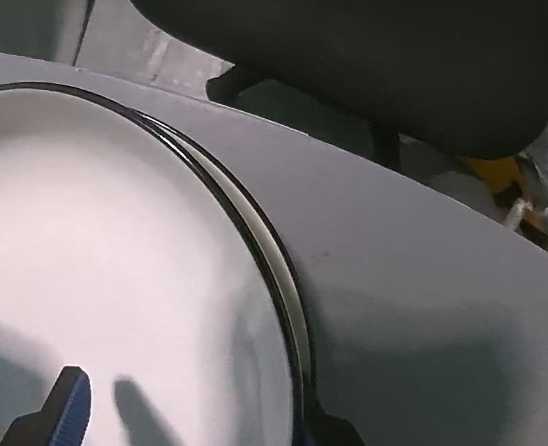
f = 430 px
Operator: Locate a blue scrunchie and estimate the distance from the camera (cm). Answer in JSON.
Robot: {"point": null, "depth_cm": null}
Operator: The surface at (280, 324): less than 4.2cm from camera? Answer in JSON.
Robot: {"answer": false}
Operator: I'm wondering how far the surface at (346, 268) is from the surface at (509, 420). [cm] Answer in JSON.
Robot: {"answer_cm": 9.2}
Operator: I'd like to know which is nearer the camera: the top plate at (88, 323) or the surface at (491, 157). Answer in JSON.
Robot: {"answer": "top plate at (88, 323)"}
